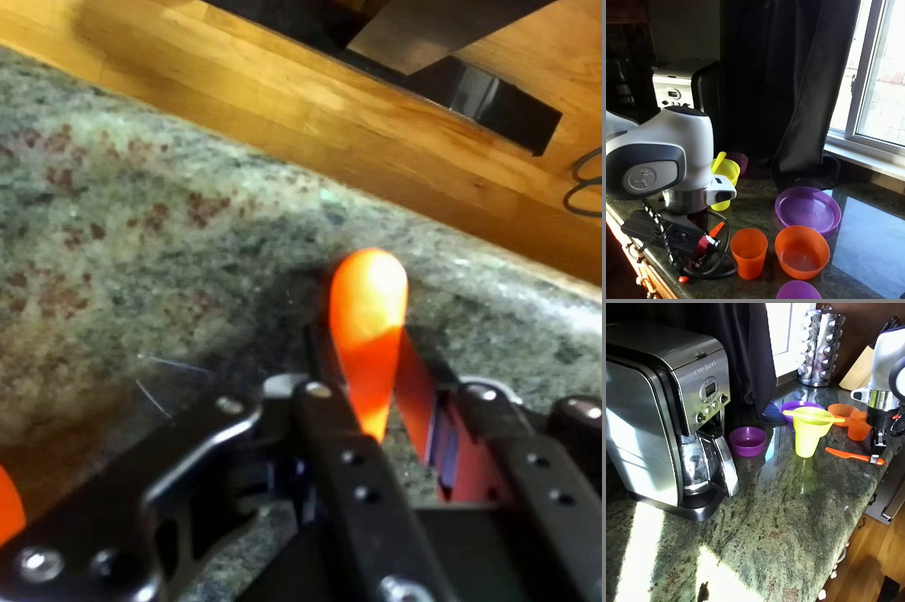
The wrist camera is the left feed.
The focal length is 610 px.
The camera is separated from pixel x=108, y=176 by 158 mm.
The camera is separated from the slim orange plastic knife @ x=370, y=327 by 160 mm.
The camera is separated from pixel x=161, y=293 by 165 mm.
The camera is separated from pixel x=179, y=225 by 163 mm.
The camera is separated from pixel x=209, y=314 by 168 mm.
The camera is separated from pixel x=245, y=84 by 1020 mm.
